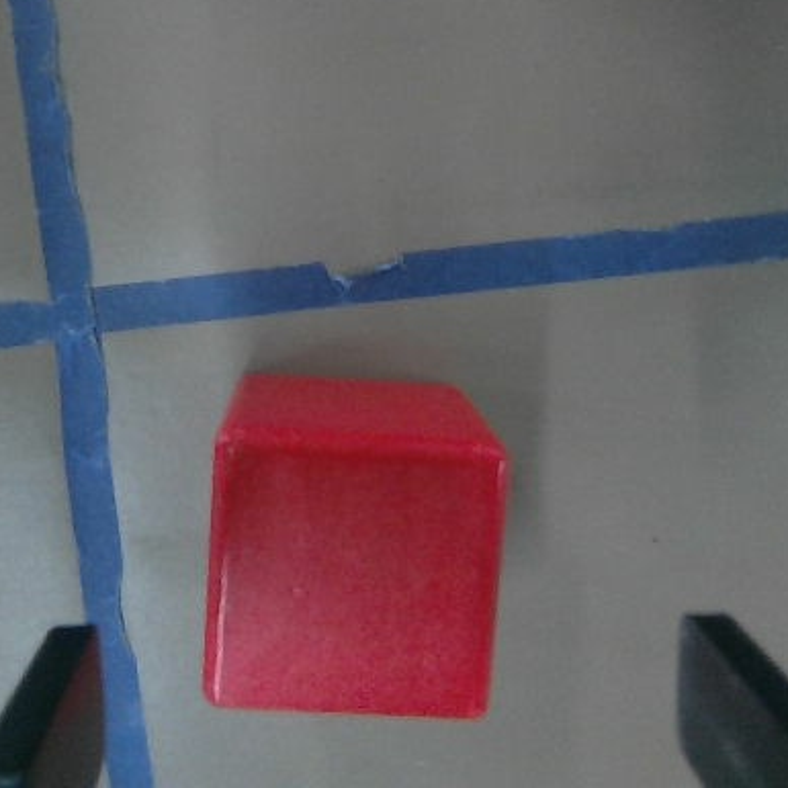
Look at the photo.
pointing line of jaws within 8 millimetres of the red block at x=357, y=531 No
